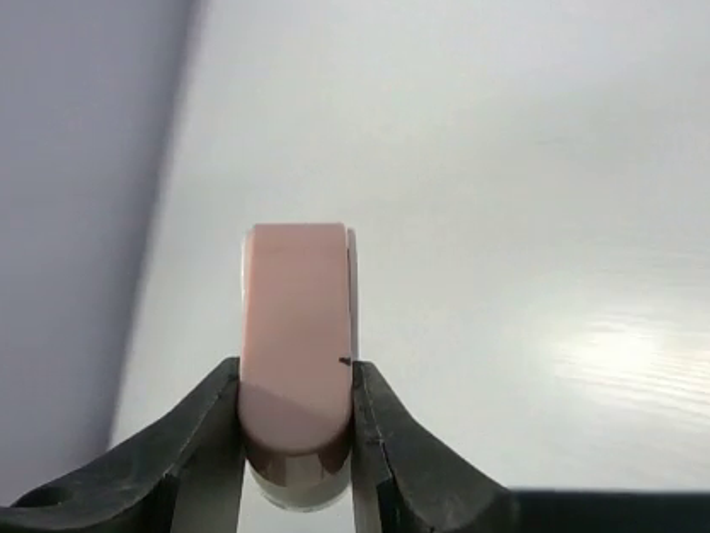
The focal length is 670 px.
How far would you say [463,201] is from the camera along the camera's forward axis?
453 mm

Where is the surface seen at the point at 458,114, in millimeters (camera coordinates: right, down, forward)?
(72, -105, 473)

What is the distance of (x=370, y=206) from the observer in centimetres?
52.3

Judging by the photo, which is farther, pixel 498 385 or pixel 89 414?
pixel 89 414

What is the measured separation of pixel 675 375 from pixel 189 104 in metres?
0.656

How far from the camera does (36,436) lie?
792 millimetres

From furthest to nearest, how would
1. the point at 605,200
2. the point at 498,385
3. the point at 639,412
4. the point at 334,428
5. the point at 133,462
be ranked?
the point at 498,385 > the point at 605,200 > the point at 639,412 > the point at 334,428 > the point at 133,462

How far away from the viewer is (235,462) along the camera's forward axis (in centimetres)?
12.0

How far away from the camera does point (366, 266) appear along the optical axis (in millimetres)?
512

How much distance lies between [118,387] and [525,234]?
628 mm

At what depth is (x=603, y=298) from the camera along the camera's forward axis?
1.191ft

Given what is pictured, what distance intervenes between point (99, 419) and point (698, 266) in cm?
73.8

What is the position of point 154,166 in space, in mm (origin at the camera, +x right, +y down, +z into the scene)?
(-265, -132, 873)

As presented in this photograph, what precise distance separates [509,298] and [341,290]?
0.284 m

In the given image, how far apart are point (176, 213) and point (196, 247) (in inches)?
3.15

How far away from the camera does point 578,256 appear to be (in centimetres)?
38.0

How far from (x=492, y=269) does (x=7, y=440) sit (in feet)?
2.114

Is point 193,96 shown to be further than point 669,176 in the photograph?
Yes

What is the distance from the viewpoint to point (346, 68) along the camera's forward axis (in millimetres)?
586

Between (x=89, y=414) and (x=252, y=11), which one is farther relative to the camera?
(x=89, y=414)

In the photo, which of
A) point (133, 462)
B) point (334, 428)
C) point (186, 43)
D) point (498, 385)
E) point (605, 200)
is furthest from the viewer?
point (186, 43)

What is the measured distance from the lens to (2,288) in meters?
0.762

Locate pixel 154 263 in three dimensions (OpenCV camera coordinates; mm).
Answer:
(-245, -4, 804)
